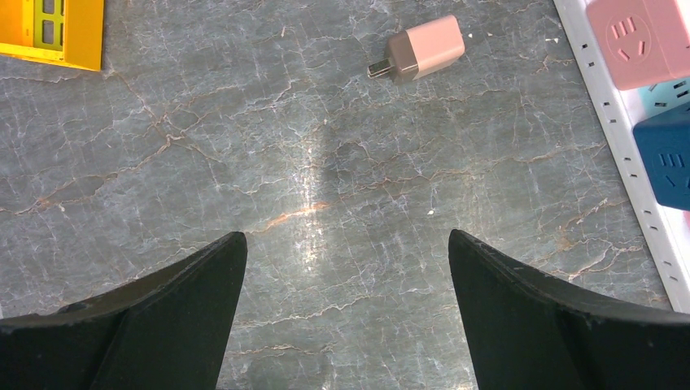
1. If the white power strip were pushed a little toward the right edge of the frame, would it get farther from the centre?
Yes
2. To lose sight of the white power strip as quickly as possible by panning, which way should the camera go, left or right?
Left
